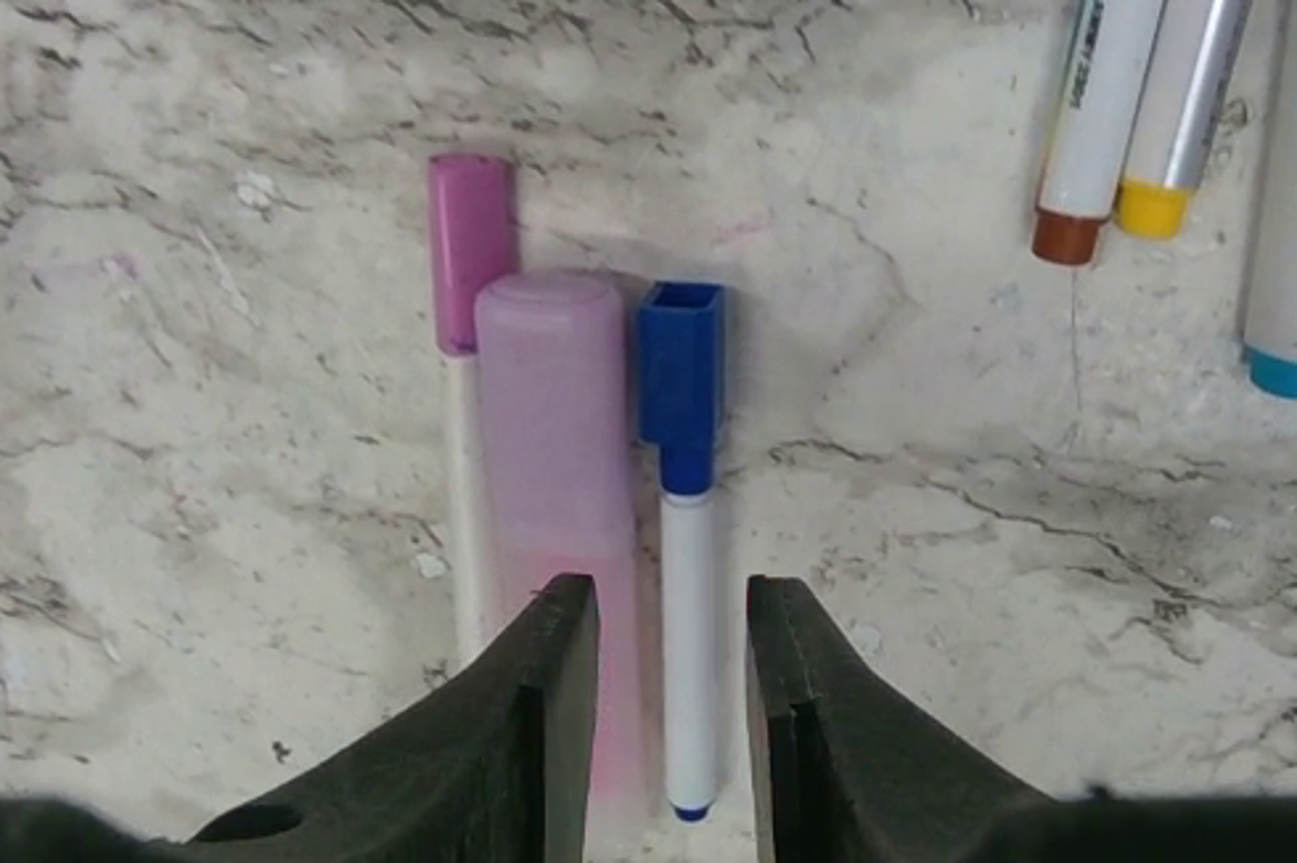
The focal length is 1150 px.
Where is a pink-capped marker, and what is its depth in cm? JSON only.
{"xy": [467, 181], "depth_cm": 17.6}
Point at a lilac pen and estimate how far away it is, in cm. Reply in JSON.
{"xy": [551, 316], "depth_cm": 17.2}
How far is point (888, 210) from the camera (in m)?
0.17
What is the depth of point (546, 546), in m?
0.19
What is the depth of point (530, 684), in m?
0.10
